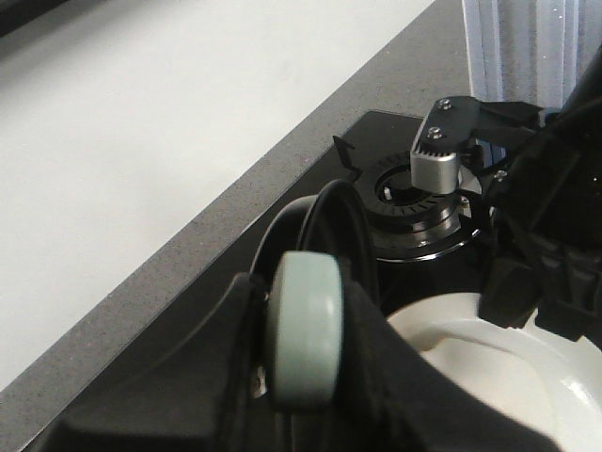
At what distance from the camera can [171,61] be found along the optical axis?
0.566m

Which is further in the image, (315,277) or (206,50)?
(206,50)

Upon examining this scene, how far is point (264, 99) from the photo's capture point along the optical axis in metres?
0.691

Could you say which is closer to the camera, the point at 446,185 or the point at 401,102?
the point at 446,185

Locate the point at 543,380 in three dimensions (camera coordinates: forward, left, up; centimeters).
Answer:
(31.8, -16.5, -12.0)

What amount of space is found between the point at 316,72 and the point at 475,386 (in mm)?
562

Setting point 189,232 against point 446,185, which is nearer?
point 446,185

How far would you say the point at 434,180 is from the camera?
0.841 ft

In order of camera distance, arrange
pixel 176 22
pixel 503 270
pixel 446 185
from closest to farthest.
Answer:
1. pixel 446 185
2. pixel 503 270
3. pixel 176 22

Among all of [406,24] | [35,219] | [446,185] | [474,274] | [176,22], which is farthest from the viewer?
[406,24]

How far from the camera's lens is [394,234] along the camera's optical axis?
48.9cm

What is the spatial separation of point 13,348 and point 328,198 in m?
0.493

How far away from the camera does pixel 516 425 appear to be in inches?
2.51

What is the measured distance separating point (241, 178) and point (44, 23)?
324 mm

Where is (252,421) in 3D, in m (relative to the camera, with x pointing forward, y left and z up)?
(0.104, 0.011, -0.048)

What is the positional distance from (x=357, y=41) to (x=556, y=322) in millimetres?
653

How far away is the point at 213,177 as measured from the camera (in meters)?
0.665

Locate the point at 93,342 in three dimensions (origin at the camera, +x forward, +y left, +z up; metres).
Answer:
(0.543, 0.243, -0.160)

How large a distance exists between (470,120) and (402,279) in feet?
0.759

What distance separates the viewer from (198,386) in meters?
0.067

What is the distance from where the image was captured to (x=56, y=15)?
463 millimetres

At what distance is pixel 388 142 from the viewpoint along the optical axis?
638 millimetres

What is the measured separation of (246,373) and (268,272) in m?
0.094
